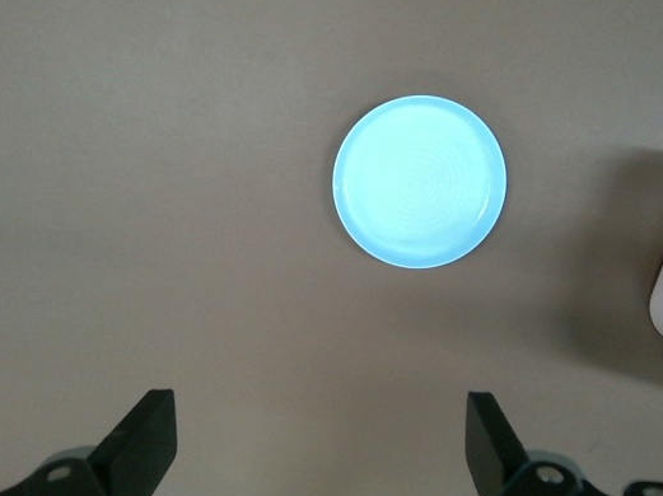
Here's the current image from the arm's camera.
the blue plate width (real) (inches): 7.4
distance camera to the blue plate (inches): 21.4
